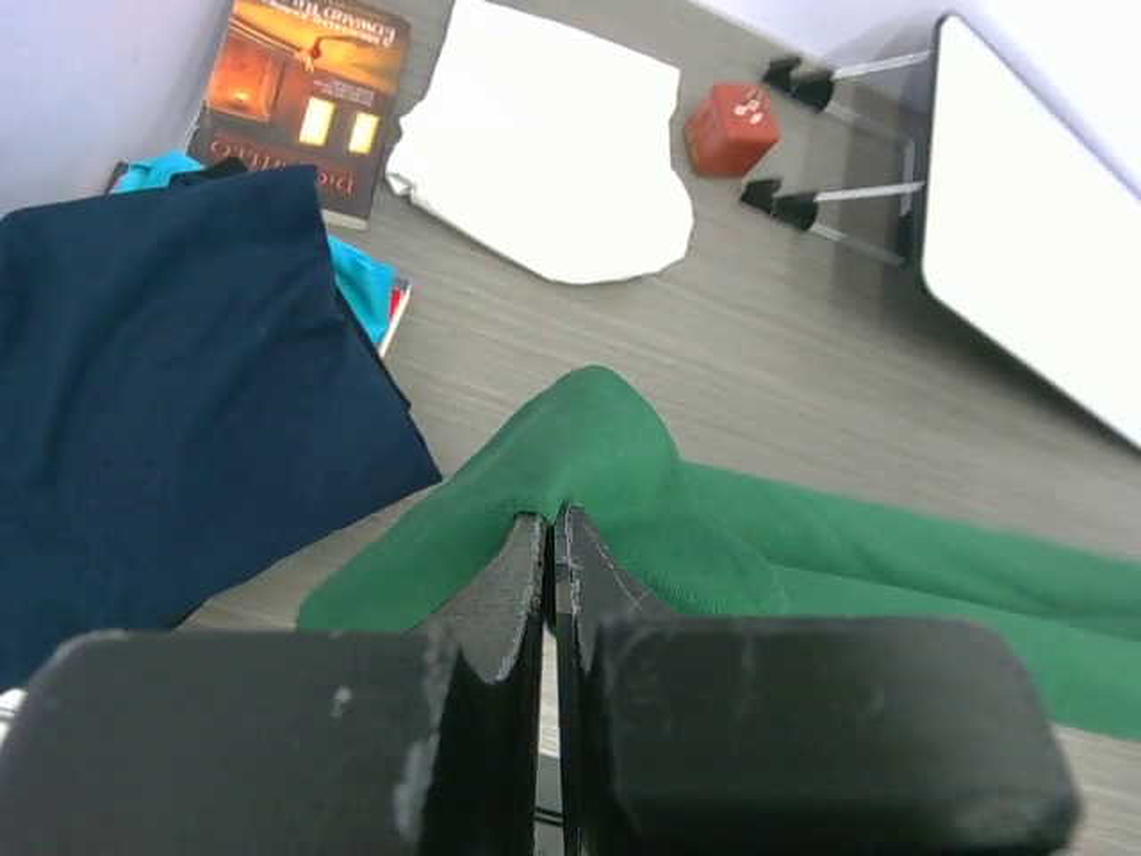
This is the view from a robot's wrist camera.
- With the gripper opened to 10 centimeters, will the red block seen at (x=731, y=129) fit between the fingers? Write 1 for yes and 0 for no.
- 1
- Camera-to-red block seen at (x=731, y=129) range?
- Approximately 58.4 centimeters.
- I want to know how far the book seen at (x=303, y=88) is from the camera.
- Maybe 53.3 centimeters.
